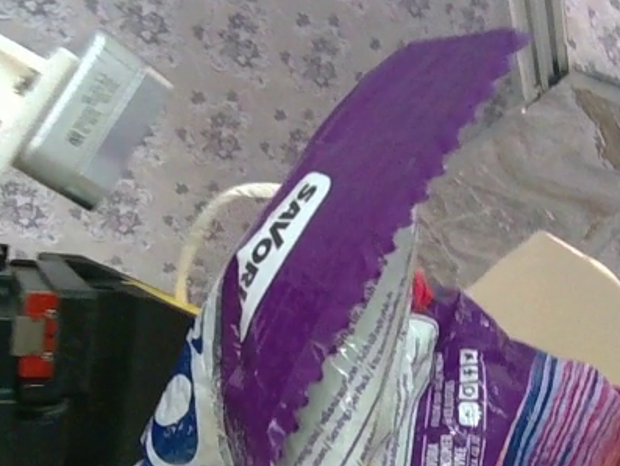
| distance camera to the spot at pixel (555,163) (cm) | 60 |
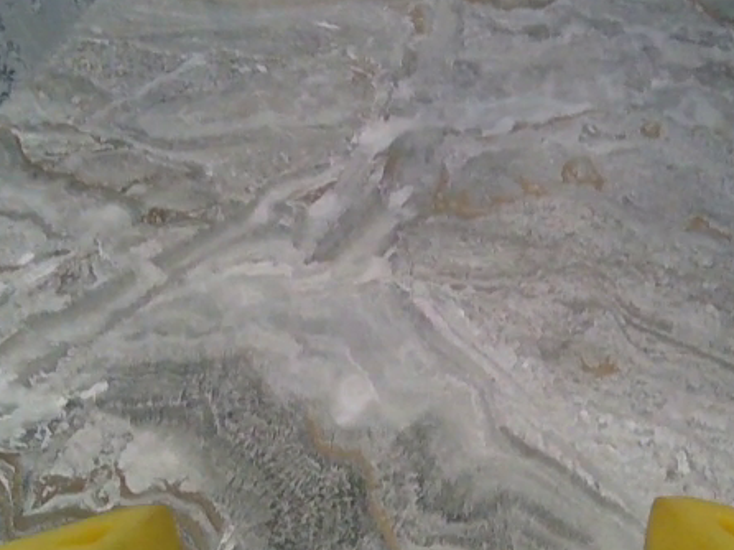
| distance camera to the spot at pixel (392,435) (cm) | 16 |
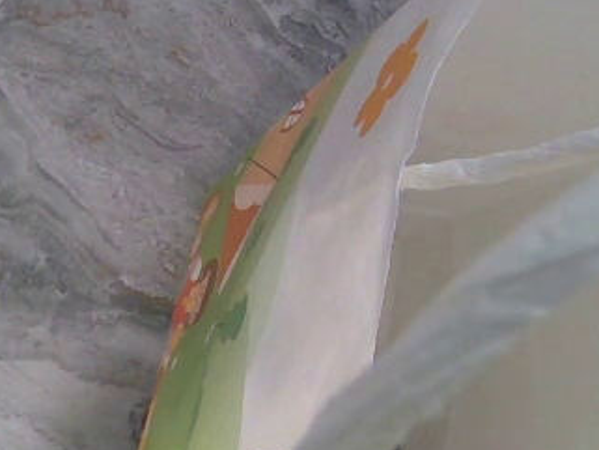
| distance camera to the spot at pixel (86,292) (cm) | 35 |
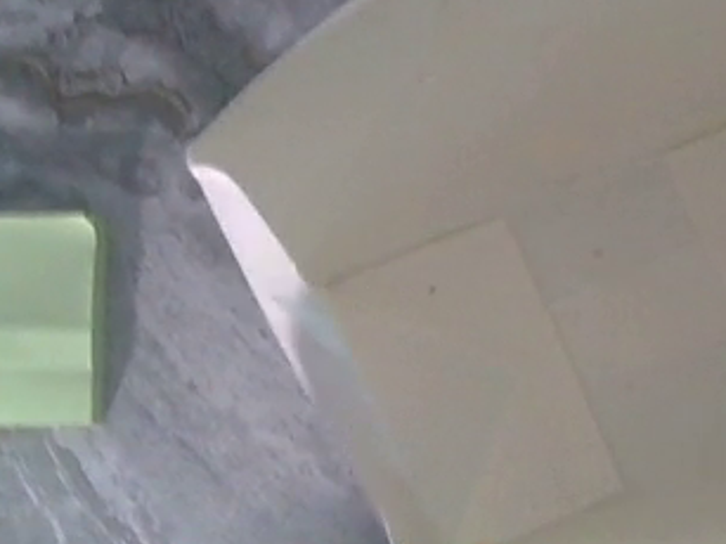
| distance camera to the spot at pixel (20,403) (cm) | 36 |
